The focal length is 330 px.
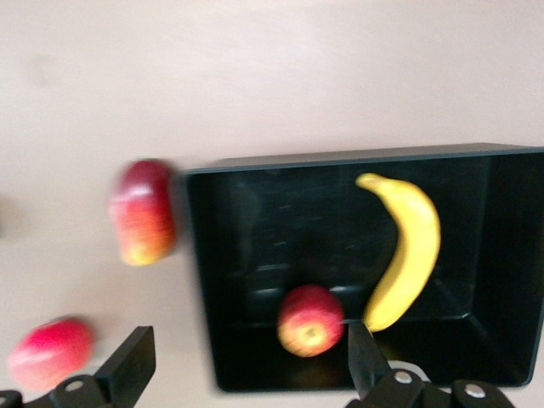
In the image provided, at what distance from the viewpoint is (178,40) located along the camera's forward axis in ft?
1.054

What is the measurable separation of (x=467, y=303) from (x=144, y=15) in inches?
18.88

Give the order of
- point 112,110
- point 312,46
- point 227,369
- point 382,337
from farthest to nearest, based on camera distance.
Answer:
1. point 382,337
2. point 227,369
3. point 112,110
4. point 312,46

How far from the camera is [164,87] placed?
33.6cm

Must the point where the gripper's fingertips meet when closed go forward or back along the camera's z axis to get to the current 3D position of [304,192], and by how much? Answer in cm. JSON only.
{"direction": "forward", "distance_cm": 20.0}

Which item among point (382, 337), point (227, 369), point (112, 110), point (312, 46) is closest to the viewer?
point (312, 46)

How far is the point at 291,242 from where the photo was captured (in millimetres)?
386

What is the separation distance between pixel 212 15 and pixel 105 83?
130 millimetres

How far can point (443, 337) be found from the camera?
1.272 ft

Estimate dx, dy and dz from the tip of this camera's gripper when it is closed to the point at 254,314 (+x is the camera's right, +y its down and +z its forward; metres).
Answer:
(-0.015, 0.075, 0.258)

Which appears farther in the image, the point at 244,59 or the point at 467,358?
the point at 467,358

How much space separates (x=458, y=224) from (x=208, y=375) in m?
0.380

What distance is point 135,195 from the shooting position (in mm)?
317

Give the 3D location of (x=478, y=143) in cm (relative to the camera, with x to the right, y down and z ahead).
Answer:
(21.1, -6.7, 33.7)

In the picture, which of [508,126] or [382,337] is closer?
[508,126]

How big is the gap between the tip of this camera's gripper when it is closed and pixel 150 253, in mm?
223

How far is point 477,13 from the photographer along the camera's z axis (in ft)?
0.996

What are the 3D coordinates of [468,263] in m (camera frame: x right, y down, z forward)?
(0.228, 0.066, 0.385)

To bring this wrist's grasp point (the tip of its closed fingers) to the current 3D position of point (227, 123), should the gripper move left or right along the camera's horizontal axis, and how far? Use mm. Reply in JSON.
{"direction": "left", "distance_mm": 39}

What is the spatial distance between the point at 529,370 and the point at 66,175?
52.5cm

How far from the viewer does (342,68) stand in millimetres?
323

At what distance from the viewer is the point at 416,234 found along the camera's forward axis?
1.080 feet

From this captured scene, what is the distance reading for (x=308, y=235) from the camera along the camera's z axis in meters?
0.382

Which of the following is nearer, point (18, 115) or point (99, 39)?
point (99, 39)

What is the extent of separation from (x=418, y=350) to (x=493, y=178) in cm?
20.9

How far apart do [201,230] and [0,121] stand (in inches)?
10.04

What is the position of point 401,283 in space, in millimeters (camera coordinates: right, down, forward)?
(136, 81, 352)
